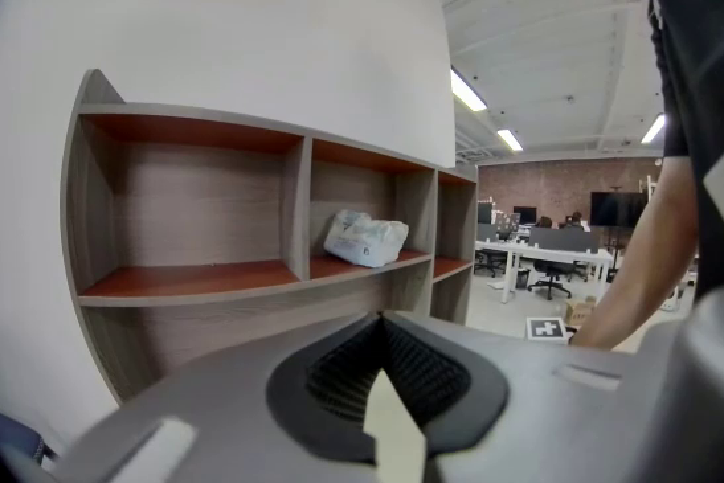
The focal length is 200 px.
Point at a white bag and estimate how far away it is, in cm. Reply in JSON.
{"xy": [364, 237], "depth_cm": 35.7}
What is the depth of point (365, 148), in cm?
32.0
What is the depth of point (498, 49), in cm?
150.3
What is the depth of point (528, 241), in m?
2.258
